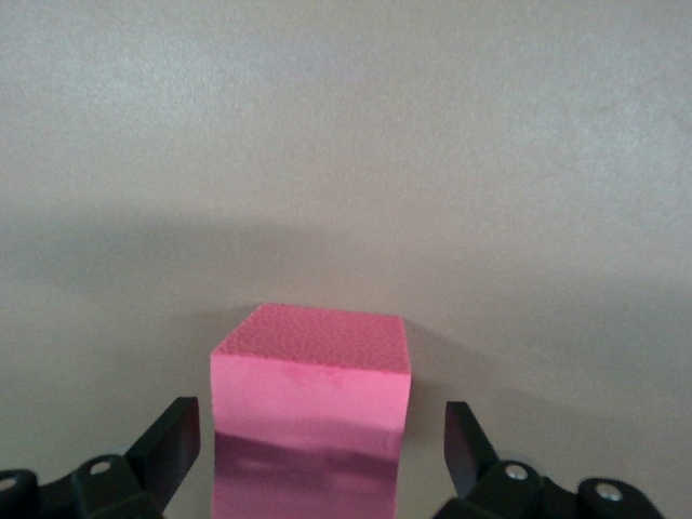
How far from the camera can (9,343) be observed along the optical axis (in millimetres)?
196

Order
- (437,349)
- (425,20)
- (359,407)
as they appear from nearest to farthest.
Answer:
1. (359,407)
2. (425,20)
3. (437,349)

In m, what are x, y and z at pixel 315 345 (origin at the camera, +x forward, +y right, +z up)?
(0.138, -0.011, -0.027)

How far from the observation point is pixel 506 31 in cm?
15.5

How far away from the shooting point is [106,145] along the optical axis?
175mm

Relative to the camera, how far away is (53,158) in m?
0.178

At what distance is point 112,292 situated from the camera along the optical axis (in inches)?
7.34

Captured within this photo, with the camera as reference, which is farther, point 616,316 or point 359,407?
point 616,316

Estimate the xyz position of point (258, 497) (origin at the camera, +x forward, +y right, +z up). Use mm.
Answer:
(132, -29, -74)

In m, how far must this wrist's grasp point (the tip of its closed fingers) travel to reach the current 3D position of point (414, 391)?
0.043

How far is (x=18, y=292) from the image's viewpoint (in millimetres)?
190

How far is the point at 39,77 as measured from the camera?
0.566ft

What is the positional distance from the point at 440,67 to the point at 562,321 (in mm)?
113

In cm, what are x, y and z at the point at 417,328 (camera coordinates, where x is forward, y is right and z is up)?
(17.7, 2.9, -2.7)

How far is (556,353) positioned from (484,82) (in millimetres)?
113

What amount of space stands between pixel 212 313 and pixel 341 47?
0.400 ft

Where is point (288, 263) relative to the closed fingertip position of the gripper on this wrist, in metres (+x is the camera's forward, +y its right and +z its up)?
(0.013, -0.016, 0.063)

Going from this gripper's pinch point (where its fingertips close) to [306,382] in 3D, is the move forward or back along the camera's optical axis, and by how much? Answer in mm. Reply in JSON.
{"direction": "back", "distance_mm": 41}

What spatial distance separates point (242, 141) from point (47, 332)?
129 millimetres

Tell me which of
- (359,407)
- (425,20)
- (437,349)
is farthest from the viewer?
(437,349)

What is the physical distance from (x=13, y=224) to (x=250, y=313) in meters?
0.113

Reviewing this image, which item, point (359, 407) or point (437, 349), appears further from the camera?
point (437, 349)

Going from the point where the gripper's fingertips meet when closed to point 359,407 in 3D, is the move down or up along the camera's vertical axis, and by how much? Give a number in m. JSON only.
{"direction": "up", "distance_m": 0.020}

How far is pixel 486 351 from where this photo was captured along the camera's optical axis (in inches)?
6.93

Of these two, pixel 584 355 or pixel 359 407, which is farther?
pixel 584 355

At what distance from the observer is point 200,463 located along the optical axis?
19.8cm

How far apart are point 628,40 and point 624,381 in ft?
0.436
